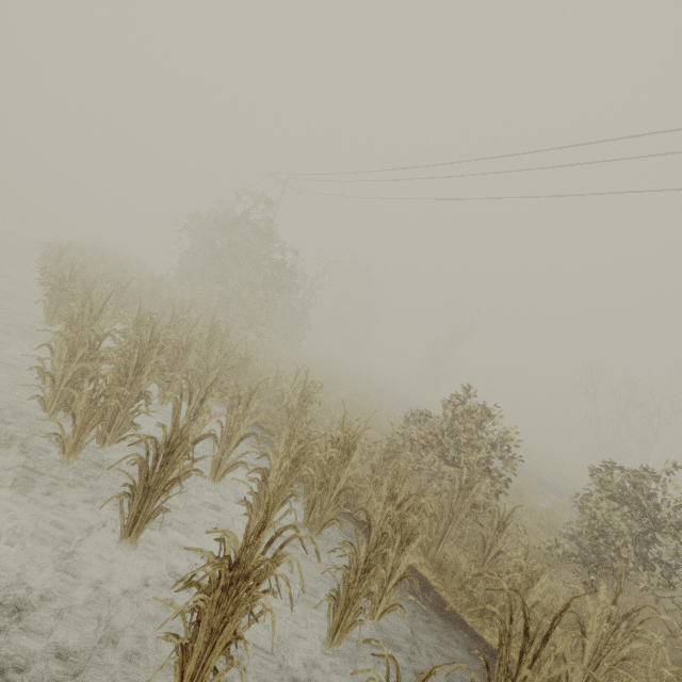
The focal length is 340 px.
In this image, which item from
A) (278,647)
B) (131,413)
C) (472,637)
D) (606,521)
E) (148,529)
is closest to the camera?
(278,647)

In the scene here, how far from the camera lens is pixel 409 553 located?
387 centimetres

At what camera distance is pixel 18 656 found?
2.43 meters

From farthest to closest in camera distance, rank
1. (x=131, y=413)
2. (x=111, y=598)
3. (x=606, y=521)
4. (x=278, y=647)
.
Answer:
(x=606, y=521) → (x=131, y=413) → (x=278, y=647) → (x=111, y=598)

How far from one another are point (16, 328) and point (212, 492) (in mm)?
7163

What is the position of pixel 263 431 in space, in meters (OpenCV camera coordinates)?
(-1.87, 2.18, 8.27)

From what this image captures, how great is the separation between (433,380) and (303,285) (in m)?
28.2

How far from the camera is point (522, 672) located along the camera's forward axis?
263 centimetres

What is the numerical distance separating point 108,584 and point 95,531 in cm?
73

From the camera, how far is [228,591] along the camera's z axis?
8.07 feet

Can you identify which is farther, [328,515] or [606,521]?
[606,521]

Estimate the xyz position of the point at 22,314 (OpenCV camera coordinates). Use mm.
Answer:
(-8811, -723, 9445)

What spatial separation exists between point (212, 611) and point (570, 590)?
20.3 feet

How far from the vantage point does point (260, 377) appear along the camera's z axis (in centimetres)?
1145

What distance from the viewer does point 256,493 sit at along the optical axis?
4.85 metres

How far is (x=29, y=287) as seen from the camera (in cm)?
1272

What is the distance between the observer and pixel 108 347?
5355mm

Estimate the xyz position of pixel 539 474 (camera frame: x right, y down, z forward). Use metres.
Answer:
(10.55, 7.10, 18.11)

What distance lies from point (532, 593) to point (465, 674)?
125cm

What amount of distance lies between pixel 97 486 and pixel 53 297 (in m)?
6.86

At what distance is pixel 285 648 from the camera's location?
332cm

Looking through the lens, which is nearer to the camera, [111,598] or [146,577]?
[111,598]
